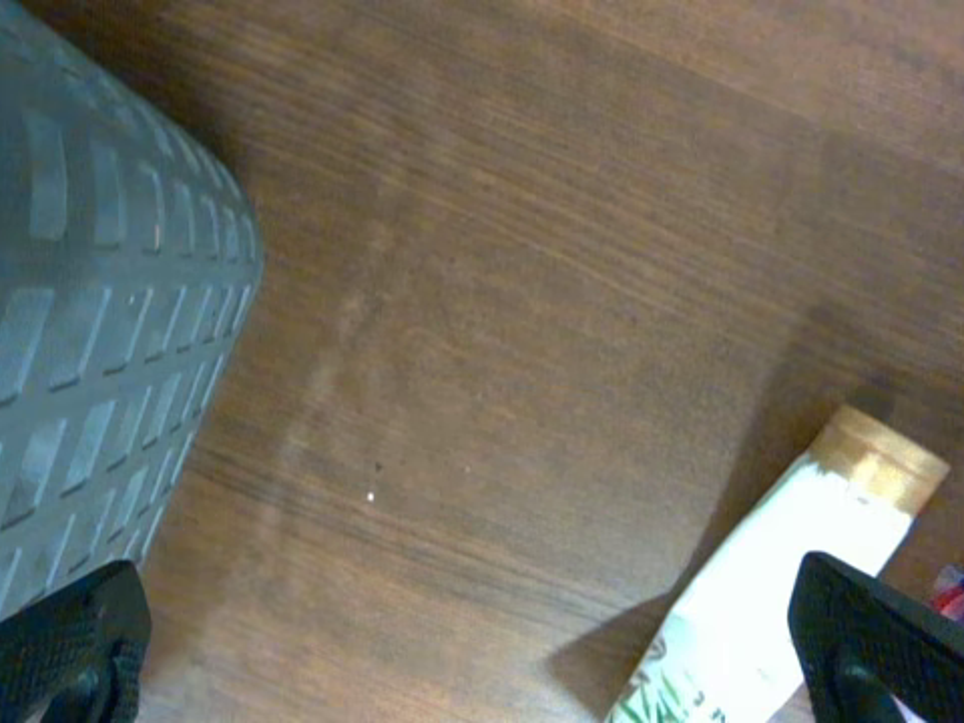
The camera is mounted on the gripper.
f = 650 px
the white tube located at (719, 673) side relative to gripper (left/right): right
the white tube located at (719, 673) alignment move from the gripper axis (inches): 4.3 to the right and 7.1 down
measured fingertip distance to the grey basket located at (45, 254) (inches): 4.1
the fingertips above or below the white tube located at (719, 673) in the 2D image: above
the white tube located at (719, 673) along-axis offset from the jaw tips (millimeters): 128
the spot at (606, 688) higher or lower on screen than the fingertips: lower
